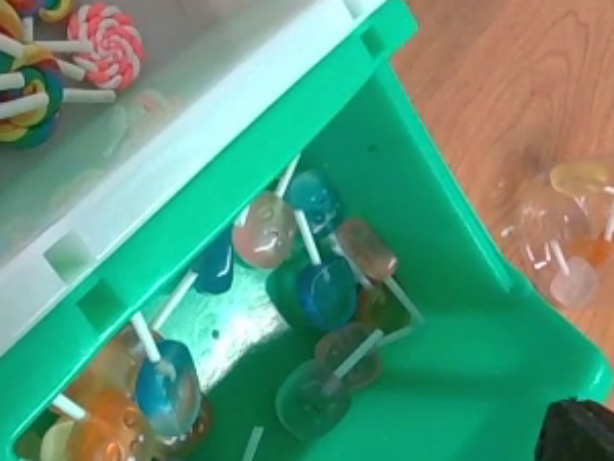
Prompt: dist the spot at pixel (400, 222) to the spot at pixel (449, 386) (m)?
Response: 0.053m

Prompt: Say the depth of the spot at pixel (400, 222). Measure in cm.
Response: 26.3cm

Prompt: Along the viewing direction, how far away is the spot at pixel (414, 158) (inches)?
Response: 9.7in

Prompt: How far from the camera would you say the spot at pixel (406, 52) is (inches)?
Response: 12.4in

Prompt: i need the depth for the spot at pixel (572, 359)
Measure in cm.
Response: 23.1cm

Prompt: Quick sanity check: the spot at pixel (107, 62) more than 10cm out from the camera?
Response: yes

